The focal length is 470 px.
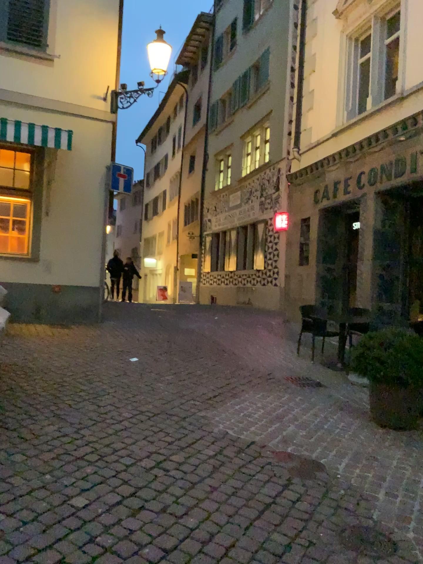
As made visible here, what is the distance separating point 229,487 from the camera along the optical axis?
288 centimetres

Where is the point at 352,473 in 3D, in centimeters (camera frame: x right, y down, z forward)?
(98, 137, 324)

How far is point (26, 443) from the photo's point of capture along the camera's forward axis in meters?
3.16

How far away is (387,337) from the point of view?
440 centimetres

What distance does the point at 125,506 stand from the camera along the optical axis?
254 cm

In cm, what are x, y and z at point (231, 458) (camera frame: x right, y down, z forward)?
(15, 129, 330)

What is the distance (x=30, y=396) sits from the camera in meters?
4.10

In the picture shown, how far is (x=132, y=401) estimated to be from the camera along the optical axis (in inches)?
169

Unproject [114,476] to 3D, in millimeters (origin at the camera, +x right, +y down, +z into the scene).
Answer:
(-586, 1220, 2852)

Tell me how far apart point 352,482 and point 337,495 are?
0.82 feet

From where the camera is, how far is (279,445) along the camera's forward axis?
11.9 ft

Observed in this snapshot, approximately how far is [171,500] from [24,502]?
0.79m

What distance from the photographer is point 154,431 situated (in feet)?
11.9

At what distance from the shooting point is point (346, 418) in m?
4.42
